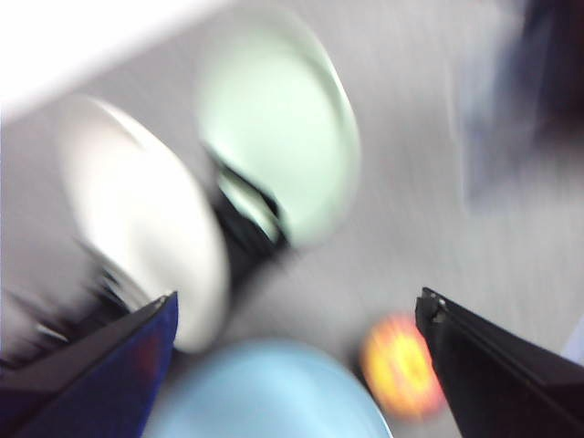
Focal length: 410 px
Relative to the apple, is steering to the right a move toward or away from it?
toward
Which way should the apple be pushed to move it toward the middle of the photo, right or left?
left
